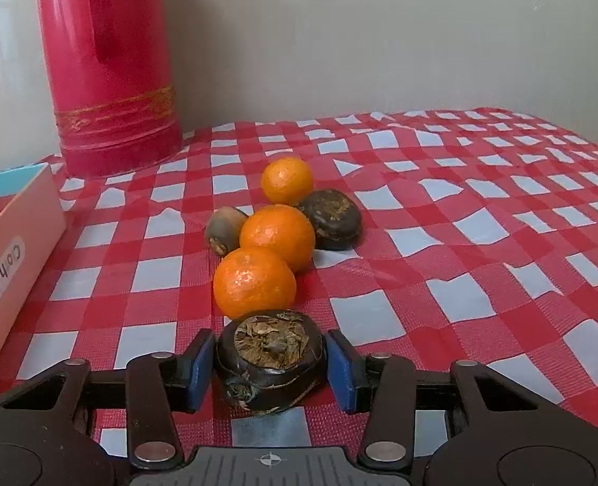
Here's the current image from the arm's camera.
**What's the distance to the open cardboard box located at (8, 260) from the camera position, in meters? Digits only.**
0.183

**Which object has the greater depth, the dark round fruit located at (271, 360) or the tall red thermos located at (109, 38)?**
tall red thermos

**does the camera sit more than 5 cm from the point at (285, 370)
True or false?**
true

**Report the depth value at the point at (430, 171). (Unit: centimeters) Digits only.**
34.7

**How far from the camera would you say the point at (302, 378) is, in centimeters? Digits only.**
13.1

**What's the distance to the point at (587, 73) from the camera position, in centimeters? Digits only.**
59.2

